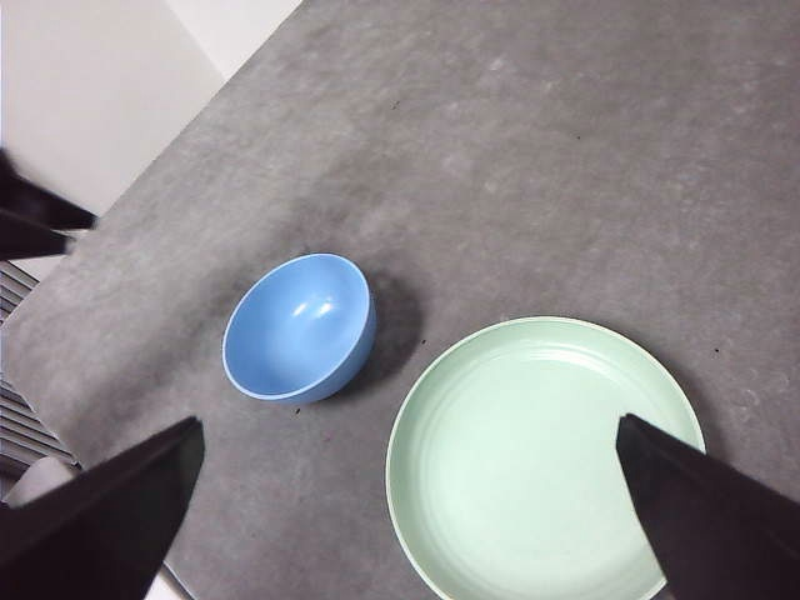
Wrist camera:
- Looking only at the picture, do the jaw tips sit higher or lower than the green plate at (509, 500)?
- higher
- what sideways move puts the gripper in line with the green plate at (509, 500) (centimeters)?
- right 6.4 cm
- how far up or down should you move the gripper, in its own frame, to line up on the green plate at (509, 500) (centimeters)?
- down 18.4 cm
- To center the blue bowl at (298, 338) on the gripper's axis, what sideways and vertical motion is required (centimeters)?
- left 10.0 cm and down 14.4 cm
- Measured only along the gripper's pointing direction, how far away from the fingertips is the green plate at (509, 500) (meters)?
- approximately 0.191 m
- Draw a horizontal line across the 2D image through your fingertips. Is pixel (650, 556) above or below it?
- below
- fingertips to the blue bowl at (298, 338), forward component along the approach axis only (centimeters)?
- approximately 35.4 cm
